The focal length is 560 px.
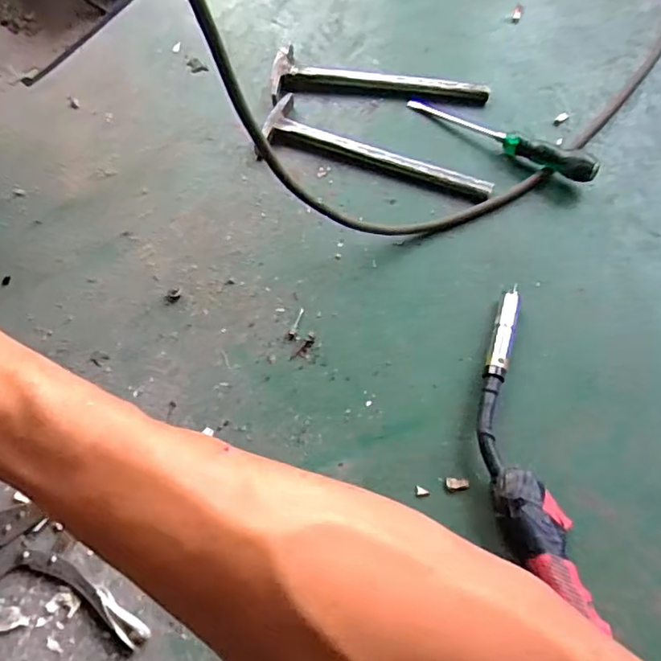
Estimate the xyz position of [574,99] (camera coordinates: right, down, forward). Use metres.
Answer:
(0.351, -0.332, 0.804)

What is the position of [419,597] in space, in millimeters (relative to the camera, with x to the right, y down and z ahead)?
(30, 89, 188)

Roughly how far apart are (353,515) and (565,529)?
420 mm

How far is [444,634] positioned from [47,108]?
0.91 meters

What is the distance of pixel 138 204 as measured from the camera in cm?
74.7

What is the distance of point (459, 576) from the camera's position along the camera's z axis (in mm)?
193

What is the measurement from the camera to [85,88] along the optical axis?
84.7 centimetres

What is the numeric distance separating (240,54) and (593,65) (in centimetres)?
53.2

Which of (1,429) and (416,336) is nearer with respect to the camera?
(1,429)

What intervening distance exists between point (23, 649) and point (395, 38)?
3.043 ft

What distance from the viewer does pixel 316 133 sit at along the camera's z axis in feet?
2.54

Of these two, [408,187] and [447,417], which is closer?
[447,417]

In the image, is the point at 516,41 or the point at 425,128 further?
the point at 516,41

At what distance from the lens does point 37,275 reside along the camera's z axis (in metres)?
0.70

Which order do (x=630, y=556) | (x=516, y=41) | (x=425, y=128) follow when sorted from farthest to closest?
(x=516, y=41), (x=425, y=128), (x=630, y=556)

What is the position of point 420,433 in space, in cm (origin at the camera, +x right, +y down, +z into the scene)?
(9.6, 11.0, 59.3)

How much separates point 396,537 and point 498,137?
698 mm

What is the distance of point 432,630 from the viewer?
18.5cm

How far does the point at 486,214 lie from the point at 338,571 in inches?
23.71

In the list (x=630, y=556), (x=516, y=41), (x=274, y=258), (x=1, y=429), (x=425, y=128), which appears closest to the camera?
(x=1, y=429)

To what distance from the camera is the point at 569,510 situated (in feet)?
1.83

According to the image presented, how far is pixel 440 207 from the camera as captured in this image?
0.71 m

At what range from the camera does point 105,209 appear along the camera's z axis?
0.75 m
